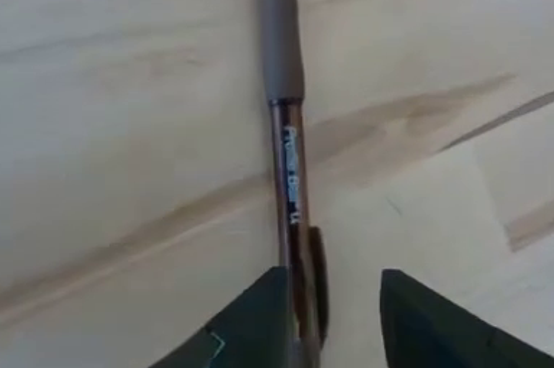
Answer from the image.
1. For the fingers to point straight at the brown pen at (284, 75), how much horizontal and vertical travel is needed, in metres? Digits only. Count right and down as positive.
[-0.013, -0.045]
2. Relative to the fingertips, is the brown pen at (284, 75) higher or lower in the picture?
higher
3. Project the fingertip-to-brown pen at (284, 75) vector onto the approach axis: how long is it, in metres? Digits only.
0.043
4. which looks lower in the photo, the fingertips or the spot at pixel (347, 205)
the fingertips
